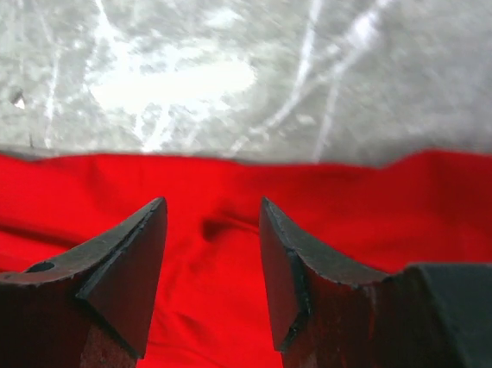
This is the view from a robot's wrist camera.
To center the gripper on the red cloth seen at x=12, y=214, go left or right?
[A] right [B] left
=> B
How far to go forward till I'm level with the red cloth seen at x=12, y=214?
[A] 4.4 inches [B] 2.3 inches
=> B
